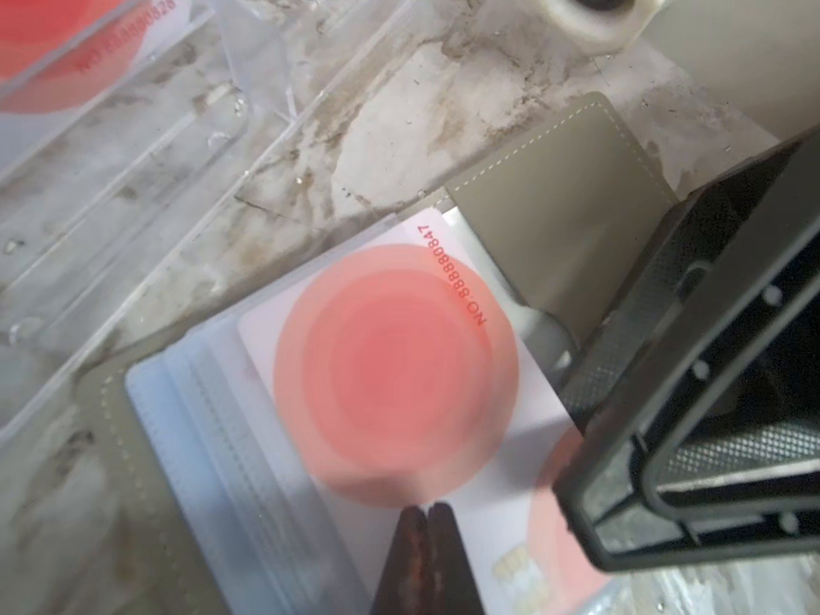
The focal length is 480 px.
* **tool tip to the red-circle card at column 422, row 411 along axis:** 1.7 cm
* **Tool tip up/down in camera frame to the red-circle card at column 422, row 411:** Up
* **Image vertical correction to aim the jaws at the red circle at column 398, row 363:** Up
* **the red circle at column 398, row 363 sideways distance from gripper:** Left 0.6 cm
